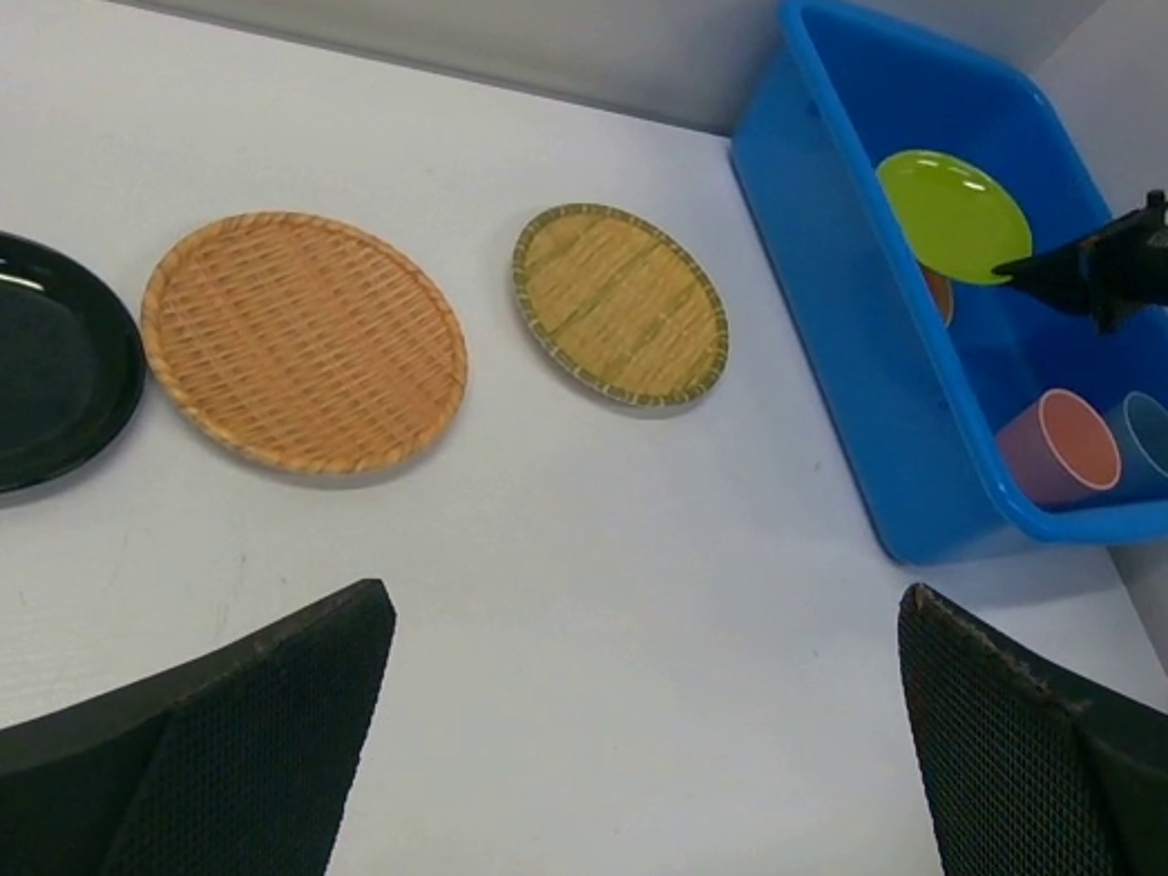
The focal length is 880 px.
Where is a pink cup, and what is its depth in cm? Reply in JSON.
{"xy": [1059, 445], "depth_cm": 67.4}
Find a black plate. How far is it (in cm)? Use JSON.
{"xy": [52, 349], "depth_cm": 43.8}
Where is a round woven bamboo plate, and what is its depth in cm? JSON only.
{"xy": [300, 338], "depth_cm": 51.2}
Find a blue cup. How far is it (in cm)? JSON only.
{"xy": [1157, 461], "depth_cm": 73.8}
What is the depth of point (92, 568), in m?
0.414
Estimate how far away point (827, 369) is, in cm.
72.7
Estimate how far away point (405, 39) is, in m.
0.666
